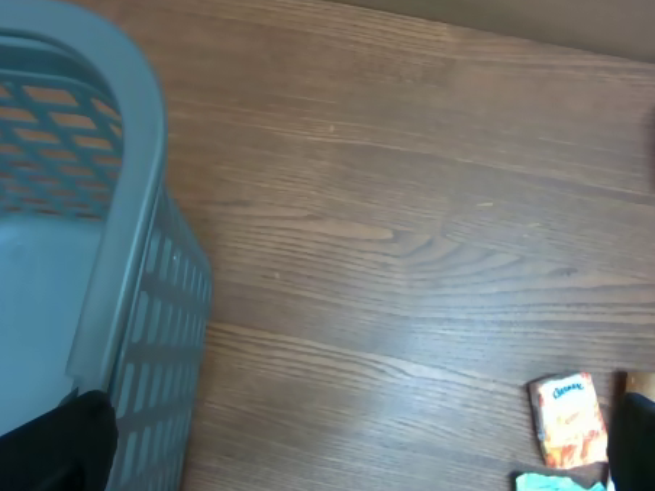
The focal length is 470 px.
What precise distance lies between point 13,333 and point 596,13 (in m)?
0.658

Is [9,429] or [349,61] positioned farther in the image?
[349,61]

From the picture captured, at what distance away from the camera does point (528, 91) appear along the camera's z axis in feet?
1.662

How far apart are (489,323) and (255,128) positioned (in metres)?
0.313

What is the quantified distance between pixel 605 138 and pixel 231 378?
0.459 m

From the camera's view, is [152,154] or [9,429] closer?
[152,154]

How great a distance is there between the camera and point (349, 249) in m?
0.469

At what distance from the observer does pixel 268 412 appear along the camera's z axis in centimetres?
43.4

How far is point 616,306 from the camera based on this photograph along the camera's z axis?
444mm

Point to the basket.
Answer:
(63,207)

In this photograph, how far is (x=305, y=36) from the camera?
0.533 m

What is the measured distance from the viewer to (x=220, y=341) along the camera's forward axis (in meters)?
0.452

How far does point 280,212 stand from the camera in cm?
48.2

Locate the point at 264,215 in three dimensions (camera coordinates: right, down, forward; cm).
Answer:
(-6.3, -3.1, 48.2)

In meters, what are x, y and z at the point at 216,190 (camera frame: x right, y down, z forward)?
(-0.113, -0.056, 0.491)

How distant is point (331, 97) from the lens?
20.20 inches

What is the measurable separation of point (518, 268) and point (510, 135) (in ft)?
0.479

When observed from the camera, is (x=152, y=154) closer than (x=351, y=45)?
Yes
